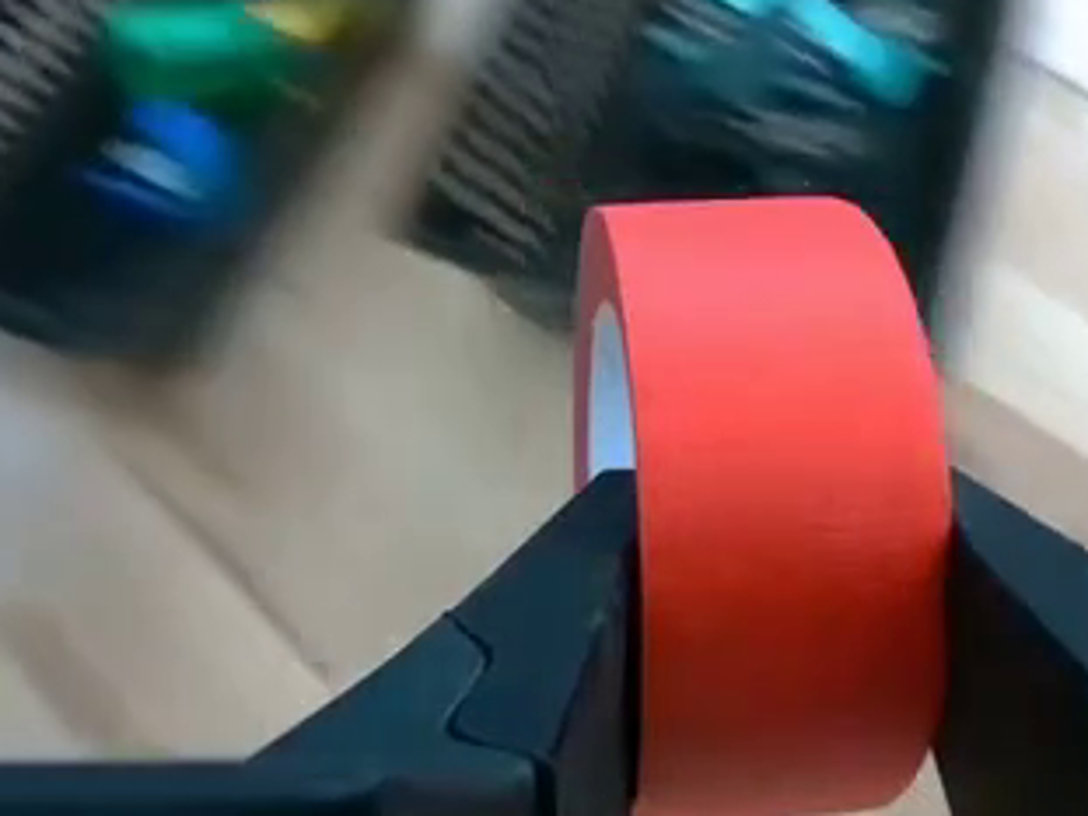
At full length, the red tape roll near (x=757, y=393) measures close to 5cm.
